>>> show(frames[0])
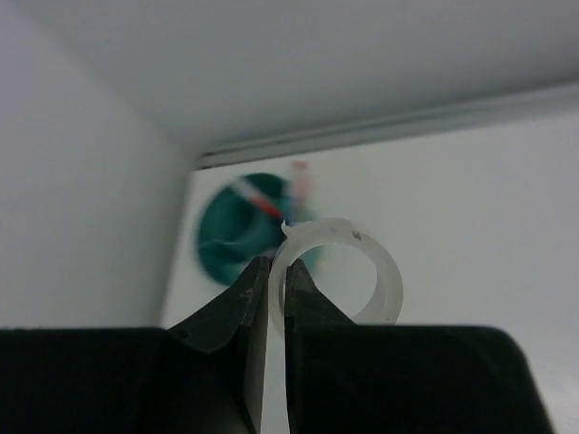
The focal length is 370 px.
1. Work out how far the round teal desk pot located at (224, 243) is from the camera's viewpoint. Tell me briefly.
I'd say 42.0 centimeters.
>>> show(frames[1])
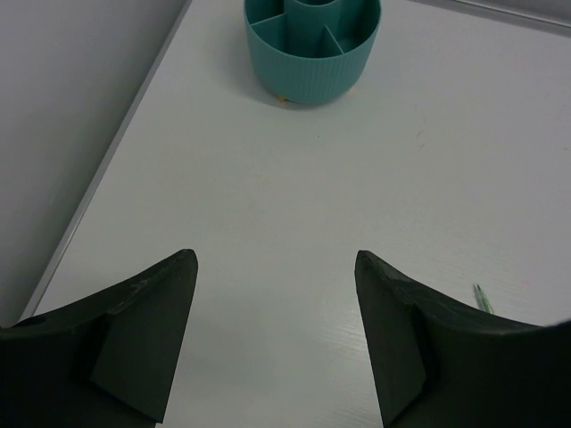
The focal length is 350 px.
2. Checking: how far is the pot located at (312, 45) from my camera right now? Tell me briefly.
38.9 centimeters, roughly.
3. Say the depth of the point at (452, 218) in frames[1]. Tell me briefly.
Depth: 39.5 centimeters.
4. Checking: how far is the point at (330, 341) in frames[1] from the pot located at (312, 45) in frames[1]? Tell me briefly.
I'd say 32.0 centimeters.
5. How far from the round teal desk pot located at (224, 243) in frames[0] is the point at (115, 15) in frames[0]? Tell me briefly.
Around 32.1 centimeters.
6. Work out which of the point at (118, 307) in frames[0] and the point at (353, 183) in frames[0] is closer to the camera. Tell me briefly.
The point at (353, 183) in frames[0] is nearer the lens.
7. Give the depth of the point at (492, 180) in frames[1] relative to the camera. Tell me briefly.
Estimated at 41.1 centimeters.
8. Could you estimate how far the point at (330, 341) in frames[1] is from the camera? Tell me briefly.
Somewhere near 35.1 centimeters.
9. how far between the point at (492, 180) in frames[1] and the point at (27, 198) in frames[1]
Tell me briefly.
Looks like 55.0 centimeters.
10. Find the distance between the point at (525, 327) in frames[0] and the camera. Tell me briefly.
35.5 centimeters from the camera.
